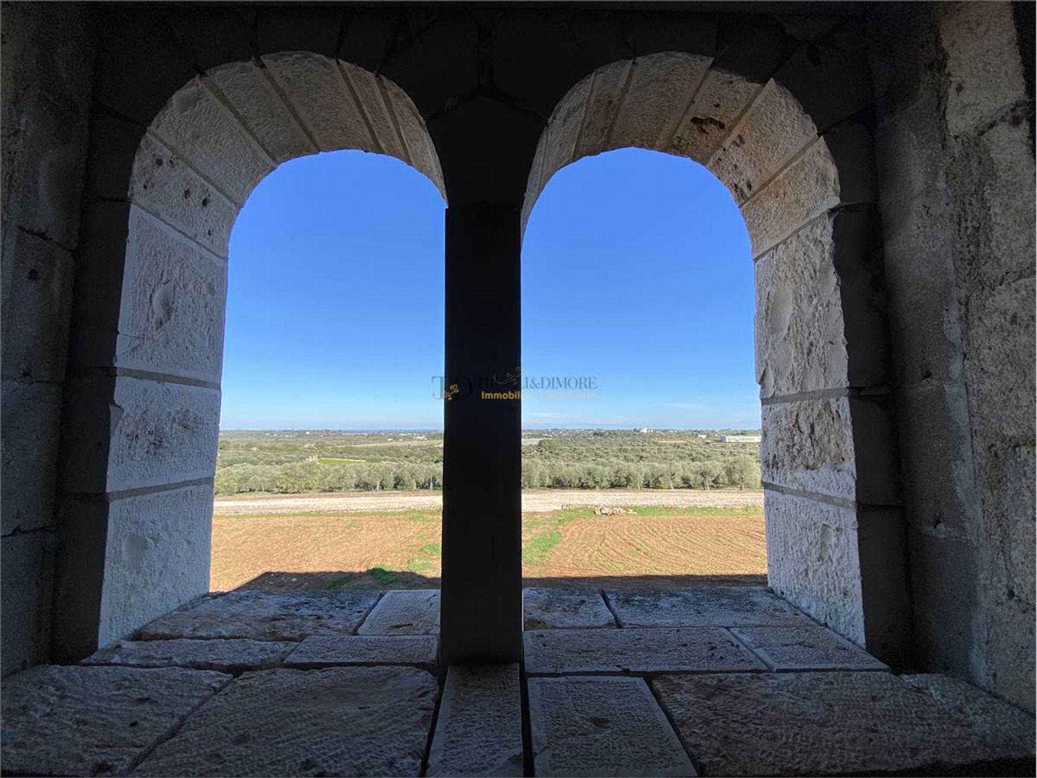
What would a ruler say the stone floor slab at pixel (263, 615) is, lengthwise? No need to be exact.

Along its longest axis, the stone floor slab at pixel (263, 615) measures 22 inches.

How long do you think the limestone block at pixel (637, 651) is? No need to be exact.

Measured end to end, the limestone block at pixel (637, 651) is approximately 19 inches.

What's the depth of the stone floor slab at pixel (263, 615) in this frame? No need to be exact.

The distance from the camera to the stone floor slab at pixel (263, 615) is 48 inches.

depth of the limestone block at pixel (637, 651)
No need to be exact.

The camera is separated from the limestone block at pixel (637, 651) by 42 inches.

Tell me the distance between the stone floor slab at pixel (263, 615) and the limestone block at pixel (637, 651). No need to be exact.

distance from the stone floor slab at pixel (263, 615) to the limestone block at pixel (637, 651) is roughly 33 inches

